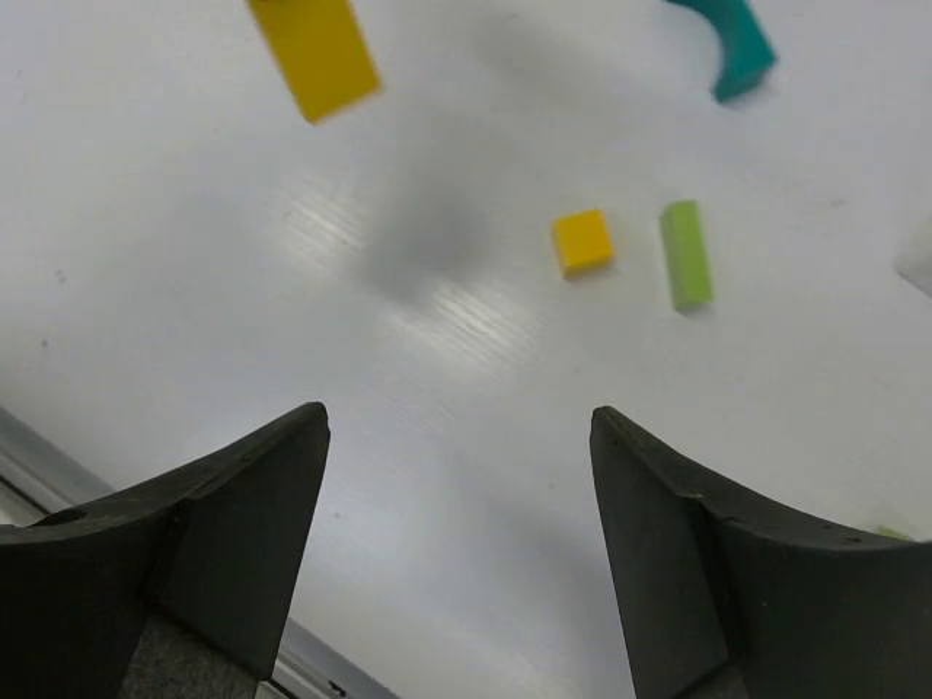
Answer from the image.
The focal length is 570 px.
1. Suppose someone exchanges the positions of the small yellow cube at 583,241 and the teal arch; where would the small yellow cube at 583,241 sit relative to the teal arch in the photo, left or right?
Right
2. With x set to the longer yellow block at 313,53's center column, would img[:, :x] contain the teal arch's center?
No
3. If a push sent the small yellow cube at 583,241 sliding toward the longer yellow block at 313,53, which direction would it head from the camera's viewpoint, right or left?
Left
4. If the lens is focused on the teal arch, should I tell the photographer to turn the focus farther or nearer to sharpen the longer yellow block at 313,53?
Nearer
